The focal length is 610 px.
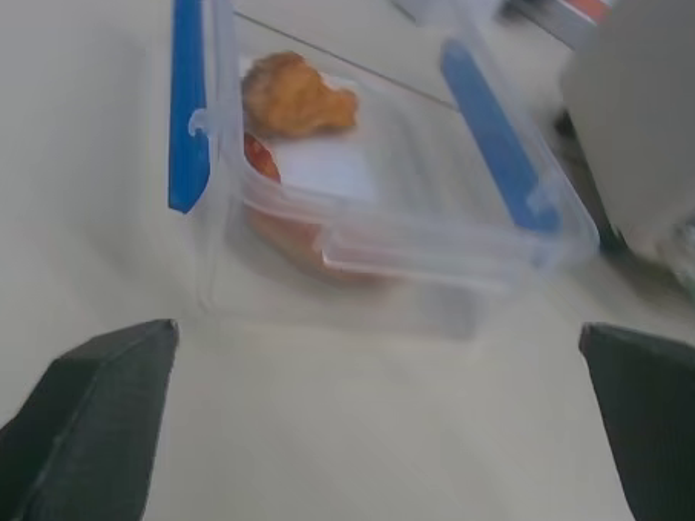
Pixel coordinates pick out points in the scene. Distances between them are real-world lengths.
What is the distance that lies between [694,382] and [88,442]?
0.07 metres

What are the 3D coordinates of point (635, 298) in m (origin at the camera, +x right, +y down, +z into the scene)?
(0.124, 0.016, 0.260)

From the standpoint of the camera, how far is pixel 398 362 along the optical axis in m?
0.20

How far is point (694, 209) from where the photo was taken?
252mm

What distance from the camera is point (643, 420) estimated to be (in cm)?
8.2

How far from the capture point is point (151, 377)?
3.45 inches

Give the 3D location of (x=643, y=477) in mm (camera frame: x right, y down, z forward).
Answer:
(41, 30, 82)

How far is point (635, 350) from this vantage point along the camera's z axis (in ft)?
0.28

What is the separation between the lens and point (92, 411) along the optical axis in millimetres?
67

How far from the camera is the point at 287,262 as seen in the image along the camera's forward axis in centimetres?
20.4

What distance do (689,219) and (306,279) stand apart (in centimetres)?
16.7

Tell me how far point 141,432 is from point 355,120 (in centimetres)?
21.7

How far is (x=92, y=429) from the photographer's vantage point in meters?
0.07

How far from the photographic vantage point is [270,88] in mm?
248

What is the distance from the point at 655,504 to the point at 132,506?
2.75 inches

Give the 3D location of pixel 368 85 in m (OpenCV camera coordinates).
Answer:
(0.011, -0.089, 0.313)
